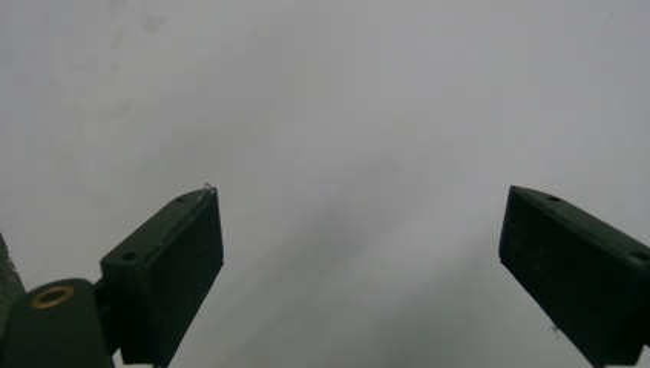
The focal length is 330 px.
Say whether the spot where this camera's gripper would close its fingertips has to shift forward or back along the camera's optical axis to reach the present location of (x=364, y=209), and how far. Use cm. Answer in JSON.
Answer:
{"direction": "forward", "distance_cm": 3.9}

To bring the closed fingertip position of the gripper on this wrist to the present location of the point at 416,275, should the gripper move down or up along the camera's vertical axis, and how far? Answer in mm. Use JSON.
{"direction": "down", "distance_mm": 32}

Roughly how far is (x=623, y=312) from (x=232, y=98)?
0.17 m

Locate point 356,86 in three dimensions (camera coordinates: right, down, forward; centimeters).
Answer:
(1.6, -5.0, 17.0)

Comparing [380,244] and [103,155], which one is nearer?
[380,244]

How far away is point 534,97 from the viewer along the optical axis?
162 millimetres

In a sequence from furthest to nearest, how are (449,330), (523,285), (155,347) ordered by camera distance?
(449,330) → (523,285) → (155,347)

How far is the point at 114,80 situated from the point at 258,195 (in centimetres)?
10.7

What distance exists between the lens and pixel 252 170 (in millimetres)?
162

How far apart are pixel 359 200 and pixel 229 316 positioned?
77 millimetres

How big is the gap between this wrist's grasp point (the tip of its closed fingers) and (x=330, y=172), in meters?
0.05

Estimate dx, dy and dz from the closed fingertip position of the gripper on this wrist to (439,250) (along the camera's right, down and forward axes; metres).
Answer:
(0.040, 0.022, 0.032)

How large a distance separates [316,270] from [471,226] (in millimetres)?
71

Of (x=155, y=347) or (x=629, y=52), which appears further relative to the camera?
(x=629, y=52)

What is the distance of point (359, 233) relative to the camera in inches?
5.90

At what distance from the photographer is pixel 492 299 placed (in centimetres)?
13.9

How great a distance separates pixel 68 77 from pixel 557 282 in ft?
0.78

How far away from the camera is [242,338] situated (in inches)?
5.61

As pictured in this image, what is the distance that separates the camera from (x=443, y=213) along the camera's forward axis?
149mm

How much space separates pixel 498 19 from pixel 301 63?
0.353ft

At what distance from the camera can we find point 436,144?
0.517 feet

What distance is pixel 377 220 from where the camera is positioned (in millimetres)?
151

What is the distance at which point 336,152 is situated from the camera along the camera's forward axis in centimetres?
16.1

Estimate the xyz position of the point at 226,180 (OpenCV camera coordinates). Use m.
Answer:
(-0.048, -0.002, 0.162)

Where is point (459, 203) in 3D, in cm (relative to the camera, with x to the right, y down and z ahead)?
(6.0, 0.9, 15.0)

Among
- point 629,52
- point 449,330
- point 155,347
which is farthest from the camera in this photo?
point 629,52

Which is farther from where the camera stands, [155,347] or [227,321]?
[227,321]
